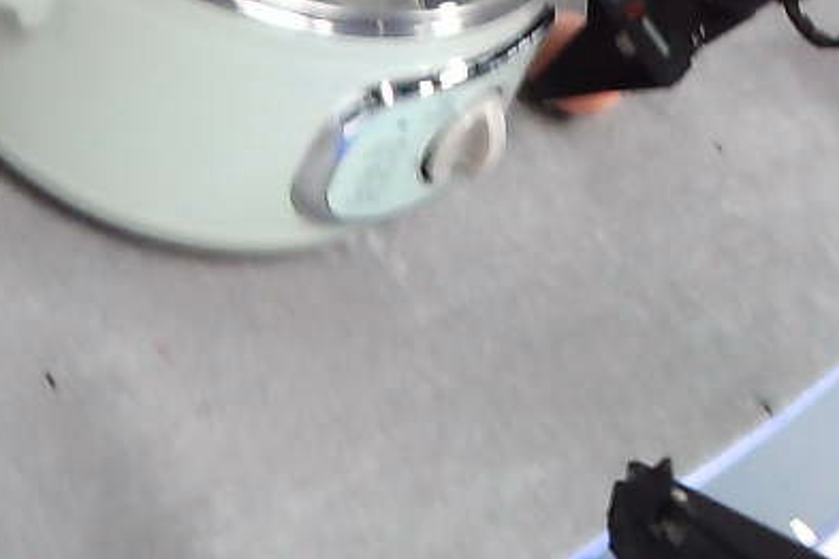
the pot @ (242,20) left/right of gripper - left
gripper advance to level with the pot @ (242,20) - 17.4 centimeters
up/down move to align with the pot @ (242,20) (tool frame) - 5.1 centimeters up
